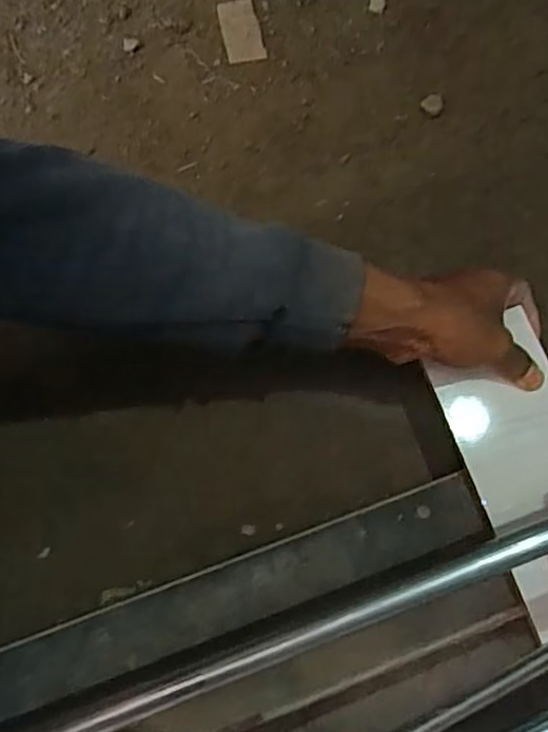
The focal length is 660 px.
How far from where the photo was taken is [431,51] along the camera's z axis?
612 millimetres

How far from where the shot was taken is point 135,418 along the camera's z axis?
1.707ft

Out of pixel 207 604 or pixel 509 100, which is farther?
pixel 509 100

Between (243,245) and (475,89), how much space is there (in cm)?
37.9

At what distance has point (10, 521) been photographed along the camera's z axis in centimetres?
50.9

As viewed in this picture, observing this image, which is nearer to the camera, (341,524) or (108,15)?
(341,524)

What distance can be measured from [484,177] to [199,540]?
0.400m

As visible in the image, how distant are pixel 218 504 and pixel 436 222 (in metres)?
0.303

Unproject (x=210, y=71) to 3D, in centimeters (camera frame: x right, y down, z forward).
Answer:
(-6.0, -28.0, 60.2)

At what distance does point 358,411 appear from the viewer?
1.736 ft

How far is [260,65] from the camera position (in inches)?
23.91

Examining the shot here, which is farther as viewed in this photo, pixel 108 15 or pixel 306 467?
pixel 108 15

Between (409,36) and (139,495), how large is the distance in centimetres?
49.3

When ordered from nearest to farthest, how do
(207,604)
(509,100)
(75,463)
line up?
1. (207,604)
2. (75,463)
3. (509,100)

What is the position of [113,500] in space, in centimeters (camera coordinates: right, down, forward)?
(-12.4, 10.2, 51.5)

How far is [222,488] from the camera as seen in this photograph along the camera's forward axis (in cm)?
51.9

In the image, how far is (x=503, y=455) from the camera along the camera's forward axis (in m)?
0.486

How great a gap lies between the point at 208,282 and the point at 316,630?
215mm

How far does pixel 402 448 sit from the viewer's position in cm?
52.1

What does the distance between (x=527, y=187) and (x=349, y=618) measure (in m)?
0.410

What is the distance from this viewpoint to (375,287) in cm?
40.2

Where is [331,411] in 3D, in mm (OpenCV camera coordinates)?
(46, 35, 530)

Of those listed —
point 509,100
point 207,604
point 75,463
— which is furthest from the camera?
point 509,100
